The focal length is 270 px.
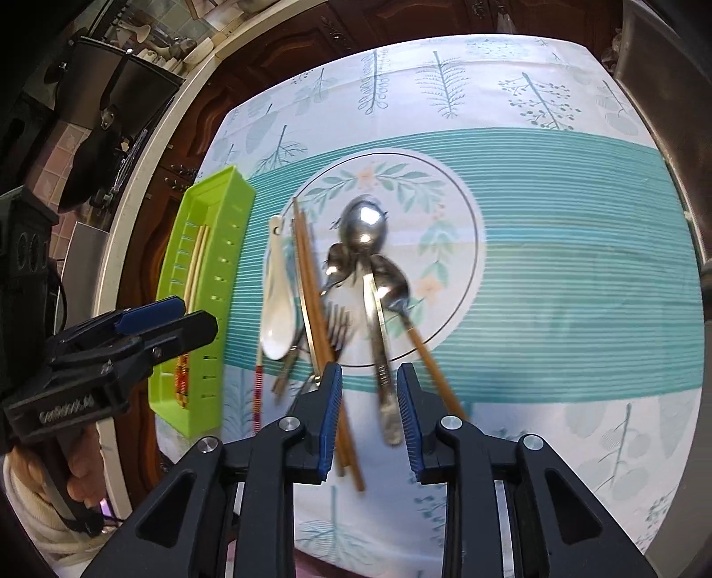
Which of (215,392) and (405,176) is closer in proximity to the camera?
(405,176)

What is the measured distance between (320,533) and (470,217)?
304 millimetres

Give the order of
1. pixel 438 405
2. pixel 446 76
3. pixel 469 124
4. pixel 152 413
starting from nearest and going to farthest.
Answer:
1. pixel 438 405
2. pixel 469 124
3. pixel 446 76
4. pixel 152 413

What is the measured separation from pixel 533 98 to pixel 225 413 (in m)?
0.47

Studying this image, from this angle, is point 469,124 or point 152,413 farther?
point 152,413

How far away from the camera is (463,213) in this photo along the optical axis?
0.628 ft

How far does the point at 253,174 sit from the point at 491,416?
365 mm

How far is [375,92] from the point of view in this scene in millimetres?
254

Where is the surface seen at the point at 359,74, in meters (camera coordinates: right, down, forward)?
(-0.011, -0.317, 0.275)

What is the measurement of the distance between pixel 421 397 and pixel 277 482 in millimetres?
59

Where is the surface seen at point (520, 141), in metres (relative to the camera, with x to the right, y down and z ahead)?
(0.133, -0.144, 0.180)

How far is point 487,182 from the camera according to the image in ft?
0.61

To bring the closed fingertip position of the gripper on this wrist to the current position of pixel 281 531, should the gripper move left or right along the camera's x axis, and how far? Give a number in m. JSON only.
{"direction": "left", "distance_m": 0.019}

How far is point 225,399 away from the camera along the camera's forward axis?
25.4 cm

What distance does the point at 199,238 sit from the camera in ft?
1.02

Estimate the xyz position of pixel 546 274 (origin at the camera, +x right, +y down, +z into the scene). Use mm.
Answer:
(124, -22, 161)

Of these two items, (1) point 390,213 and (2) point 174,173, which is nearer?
(1) point 390,213

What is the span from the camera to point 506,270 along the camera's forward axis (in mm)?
173

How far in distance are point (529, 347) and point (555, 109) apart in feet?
0.78

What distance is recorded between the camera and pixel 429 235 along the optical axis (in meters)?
0.20

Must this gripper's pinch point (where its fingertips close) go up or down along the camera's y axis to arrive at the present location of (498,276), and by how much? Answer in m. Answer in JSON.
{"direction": "up", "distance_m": 0.057}

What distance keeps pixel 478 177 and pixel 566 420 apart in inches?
7.63

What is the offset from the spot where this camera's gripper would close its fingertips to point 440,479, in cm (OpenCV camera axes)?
(2.0, 1.5, -6.2)

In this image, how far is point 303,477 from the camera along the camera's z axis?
0.06 meters

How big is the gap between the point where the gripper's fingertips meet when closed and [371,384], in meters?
0.07

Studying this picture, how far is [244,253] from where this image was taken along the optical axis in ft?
0.91

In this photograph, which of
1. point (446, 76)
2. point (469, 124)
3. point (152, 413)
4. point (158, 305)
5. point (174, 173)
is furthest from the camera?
point (174, 173)
